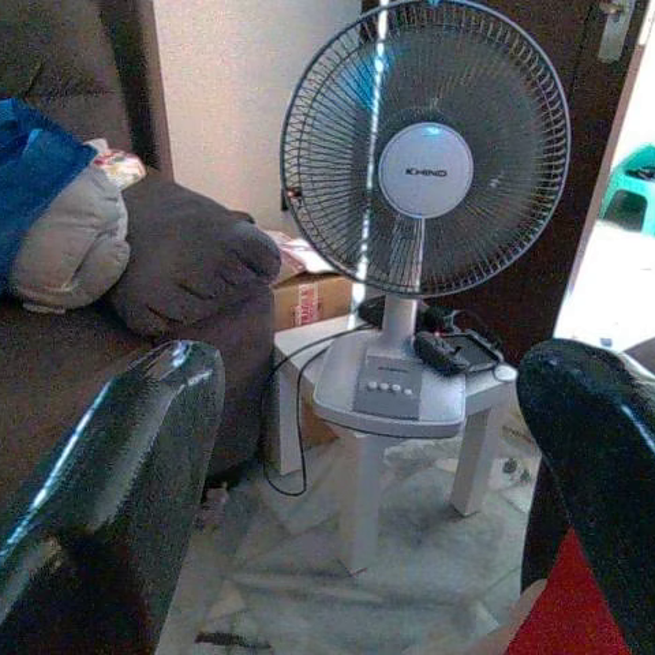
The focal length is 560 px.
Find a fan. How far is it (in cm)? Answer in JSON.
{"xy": [426, 146], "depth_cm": 59.3}
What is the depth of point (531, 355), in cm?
10.1
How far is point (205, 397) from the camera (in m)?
0.094
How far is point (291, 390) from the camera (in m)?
1.075
